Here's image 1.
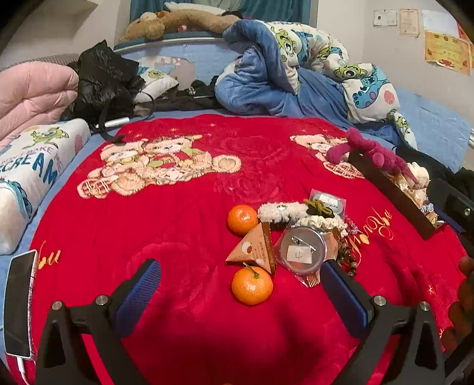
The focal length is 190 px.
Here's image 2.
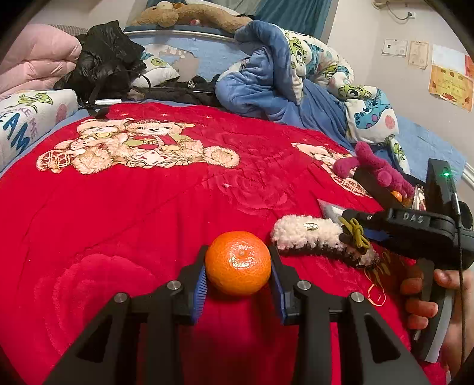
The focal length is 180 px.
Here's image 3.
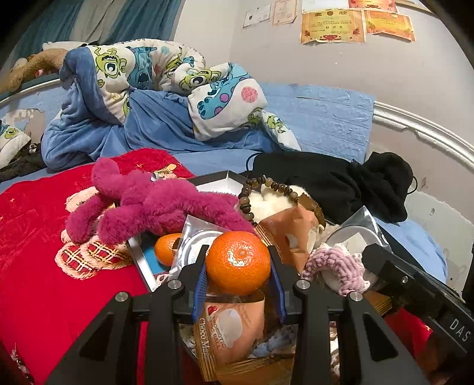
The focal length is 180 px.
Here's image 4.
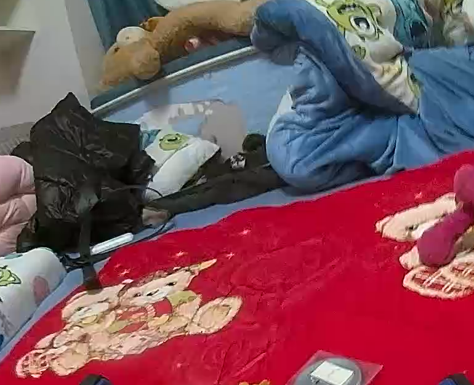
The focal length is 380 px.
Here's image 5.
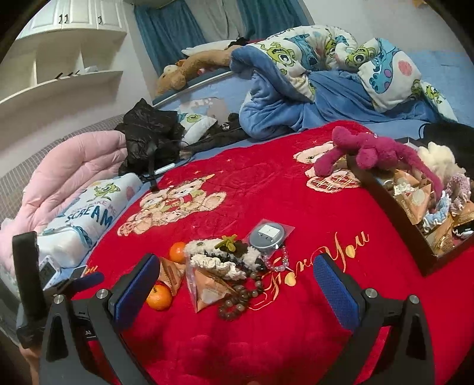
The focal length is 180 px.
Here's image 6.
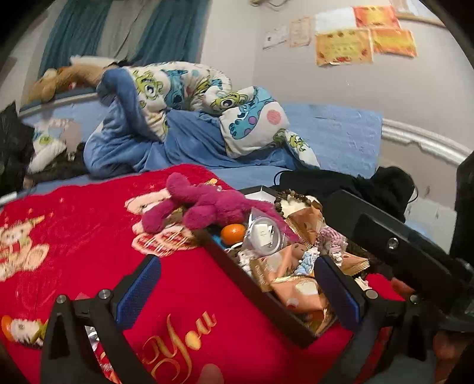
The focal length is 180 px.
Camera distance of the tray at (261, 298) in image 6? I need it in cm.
approx. 17.3 centimeters
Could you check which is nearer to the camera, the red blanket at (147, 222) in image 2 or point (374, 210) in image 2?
the red blanket at (147, 222) in image 2
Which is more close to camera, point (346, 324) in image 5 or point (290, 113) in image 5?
point (346, 324) in image 5
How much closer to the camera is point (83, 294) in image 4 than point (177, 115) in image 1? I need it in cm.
12.1 centimeters
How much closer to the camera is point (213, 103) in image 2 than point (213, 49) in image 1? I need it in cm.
15.7 centimeters
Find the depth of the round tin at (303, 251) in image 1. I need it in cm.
approx. 18.7 centimeters
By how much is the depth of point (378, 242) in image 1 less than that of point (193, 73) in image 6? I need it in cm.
63.5 centimeters
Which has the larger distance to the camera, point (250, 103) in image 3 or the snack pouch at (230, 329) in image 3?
point (250, 103) in image 3
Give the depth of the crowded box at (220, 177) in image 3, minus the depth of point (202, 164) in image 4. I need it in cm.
-106.1 centimeters
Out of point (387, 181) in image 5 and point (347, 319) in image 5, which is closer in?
point (347, 319) in image 5
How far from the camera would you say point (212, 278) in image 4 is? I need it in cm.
approx. 57.5 centimeters
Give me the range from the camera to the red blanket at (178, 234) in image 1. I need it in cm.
approx. 22.3 centimeters
